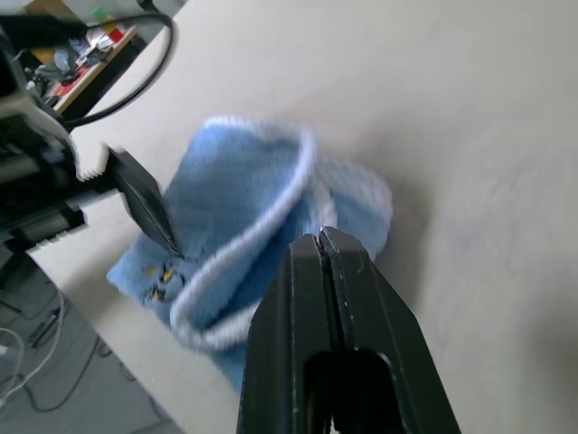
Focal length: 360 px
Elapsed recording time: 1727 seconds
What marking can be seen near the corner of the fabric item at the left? There is a small decorative motif with dark and yellowish-orange parts.
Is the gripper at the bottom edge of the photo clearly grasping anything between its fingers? No object is clearly visible between the fingers of that gripper, although it is positioned in front of a blue cloth.
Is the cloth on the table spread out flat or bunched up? The cloth is bunched up in loose folds.
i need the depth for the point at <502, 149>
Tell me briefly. Estimated at 0.176 m.
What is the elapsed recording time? 1727 seconds
